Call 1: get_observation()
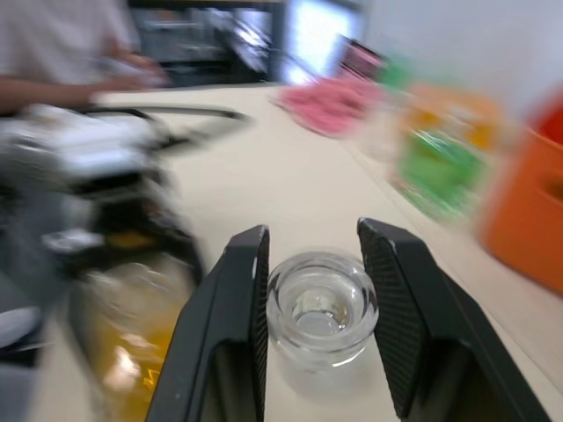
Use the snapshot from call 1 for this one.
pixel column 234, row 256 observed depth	2.9 inches
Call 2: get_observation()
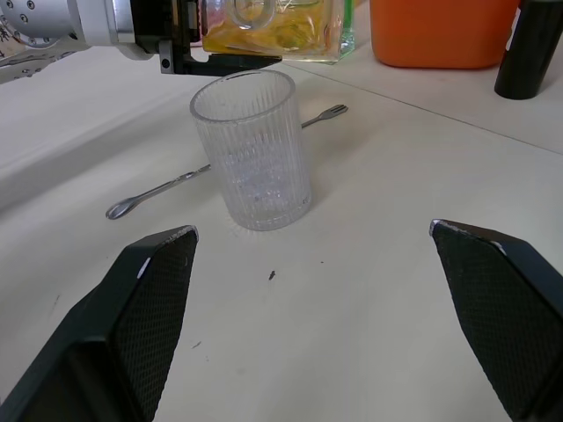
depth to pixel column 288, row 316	8.0 inches
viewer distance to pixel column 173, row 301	3.3 inches
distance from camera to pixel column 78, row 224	11.5 inches
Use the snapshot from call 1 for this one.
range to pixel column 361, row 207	17.6 inches
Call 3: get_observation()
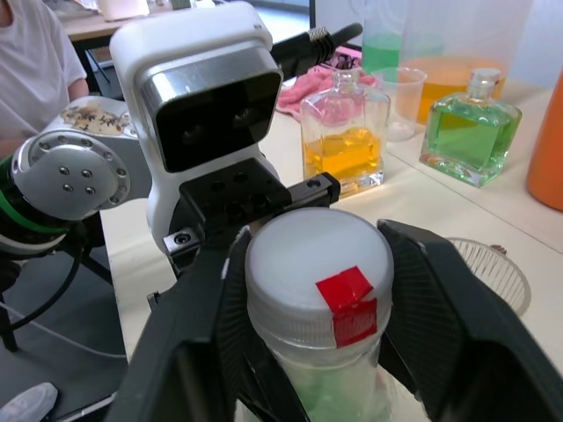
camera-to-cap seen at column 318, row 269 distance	3.2 inches
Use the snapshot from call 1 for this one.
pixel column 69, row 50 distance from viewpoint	35.4 inches
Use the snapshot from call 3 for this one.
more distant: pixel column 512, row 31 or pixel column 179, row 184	pixel column 512, row 31
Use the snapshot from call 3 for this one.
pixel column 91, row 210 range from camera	8.5 inches
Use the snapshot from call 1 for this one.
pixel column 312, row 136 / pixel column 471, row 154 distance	10.1 inches
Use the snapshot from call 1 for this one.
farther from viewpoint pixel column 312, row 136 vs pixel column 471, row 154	pixel column 312, row 136
